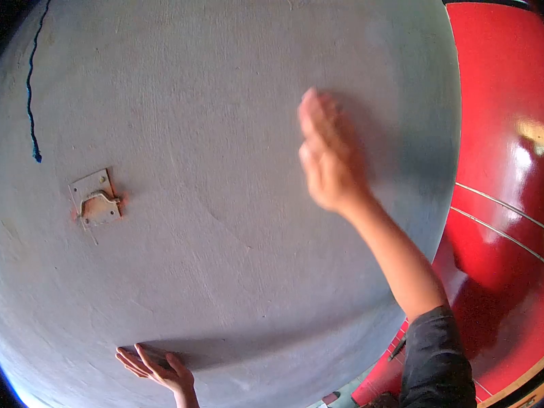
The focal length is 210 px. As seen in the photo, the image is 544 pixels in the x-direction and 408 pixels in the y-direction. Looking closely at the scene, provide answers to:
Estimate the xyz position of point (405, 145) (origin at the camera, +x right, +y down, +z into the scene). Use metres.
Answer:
(0.289, -0.130, 0.375)

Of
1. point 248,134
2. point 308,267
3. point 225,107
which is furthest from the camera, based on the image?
point 308,267

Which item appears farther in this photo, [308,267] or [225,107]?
[308,267]

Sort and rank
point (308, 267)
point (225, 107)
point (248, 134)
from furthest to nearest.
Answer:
point (308, 267) > point (248, 134) > point (225, 107)

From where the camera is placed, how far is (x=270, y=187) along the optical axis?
10.96 inches

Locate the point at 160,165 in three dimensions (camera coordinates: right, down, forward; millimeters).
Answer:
(-126, -44, 210)

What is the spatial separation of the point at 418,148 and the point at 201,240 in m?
0.490

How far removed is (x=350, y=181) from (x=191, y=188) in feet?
0.677

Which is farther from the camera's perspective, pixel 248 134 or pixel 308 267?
pixel 308 267

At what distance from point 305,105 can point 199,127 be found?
135 millimetres

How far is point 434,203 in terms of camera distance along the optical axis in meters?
0.514

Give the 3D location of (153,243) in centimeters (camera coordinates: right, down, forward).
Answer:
(-15.2, 4.8, 23.4)

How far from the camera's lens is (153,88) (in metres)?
0.175

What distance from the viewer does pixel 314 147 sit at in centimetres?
26.4

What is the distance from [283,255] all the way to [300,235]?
0.139 ft

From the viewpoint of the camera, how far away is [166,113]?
19.2 centimetres

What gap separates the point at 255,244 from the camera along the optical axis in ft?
0.986

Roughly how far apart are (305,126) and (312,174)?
65 mm

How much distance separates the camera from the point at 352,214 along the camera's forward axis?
285 mm

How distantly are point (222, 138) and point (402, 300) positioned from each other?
1.206 feet

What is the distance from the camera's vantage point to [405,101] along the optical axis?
12.93 inches

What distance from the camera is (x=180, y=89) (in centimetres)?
18.9
